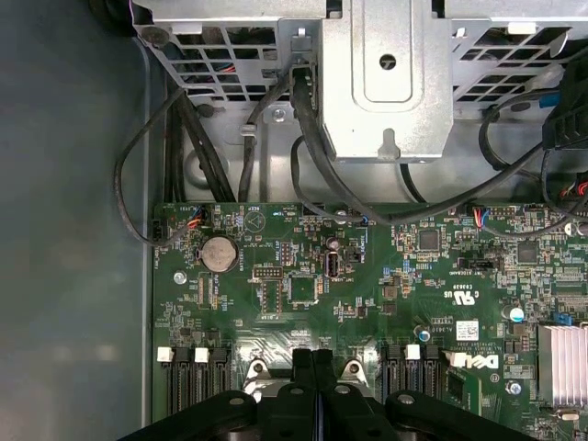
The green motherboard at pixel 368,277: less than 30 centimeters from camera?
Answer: yep
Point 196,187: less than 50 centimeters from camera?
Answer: yep
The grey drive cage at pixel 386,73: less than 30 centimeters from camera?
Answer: yep
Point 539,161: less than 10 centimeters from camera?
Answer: nope
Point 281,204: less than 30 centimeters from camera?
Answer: yep
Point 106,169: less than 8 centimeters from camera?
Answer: nope
